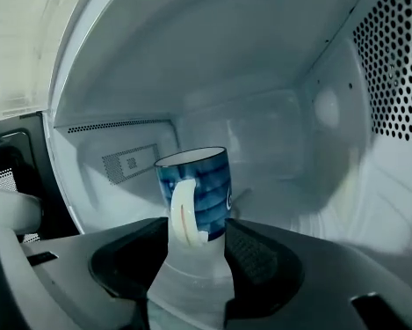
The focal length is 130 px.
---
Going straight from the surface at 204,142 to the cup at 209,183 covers 8.8 inches.
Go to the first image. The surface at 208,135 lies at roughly 12.0 inches from the camera.
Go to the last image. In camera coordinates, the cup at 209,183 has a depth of 4.2 inches.
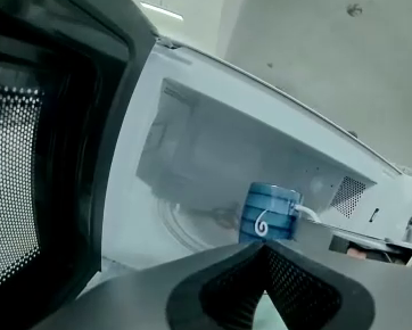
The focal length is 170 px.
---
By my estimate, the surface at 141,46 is 4.3 inches from the camera.
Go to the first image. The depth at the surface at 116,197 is 7.9 inches.
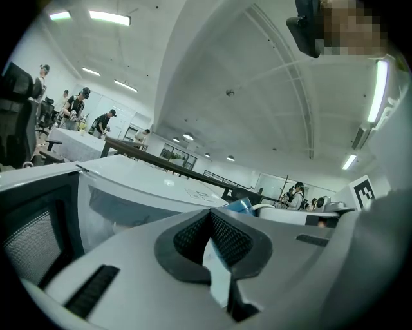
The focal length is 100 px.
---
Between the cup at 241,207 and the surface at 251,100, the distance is 127.7 inches.
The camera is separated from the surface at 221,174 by 230.7 inches.
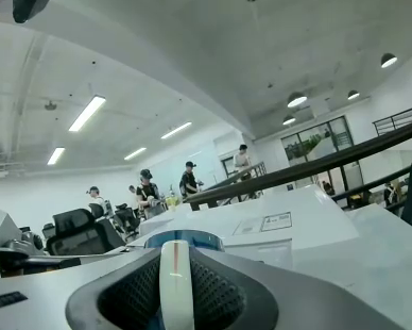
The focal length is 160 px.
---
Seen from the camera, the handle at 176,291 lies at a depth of 3.0 inches.
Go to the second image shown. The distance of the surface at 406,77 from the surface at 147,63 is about 168.6 inches.
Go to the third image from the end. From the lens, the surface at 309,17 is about 79.7 inches away.
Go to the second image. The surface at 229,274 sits 3.0 inches from the camera.
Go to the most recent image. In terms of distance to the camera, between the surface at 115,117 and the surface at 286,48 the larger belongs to the surface at 115,117.
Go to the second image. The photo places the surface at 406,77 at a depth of 62.2 inches.
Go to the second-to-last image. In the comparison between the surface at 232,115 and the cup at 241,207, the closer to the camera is the cup at 241,207.
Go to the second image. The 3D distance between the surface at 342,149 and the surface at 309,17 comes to 137.6 inches.
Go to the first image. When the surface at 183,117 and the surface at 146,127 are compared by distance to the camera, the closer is the surface at 146,127.
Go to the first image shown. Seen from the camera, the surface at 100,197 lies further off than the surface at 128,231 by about 4.2 inches.
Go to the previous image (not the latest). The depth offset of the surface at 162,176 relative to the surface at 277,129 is -106.8 inches.
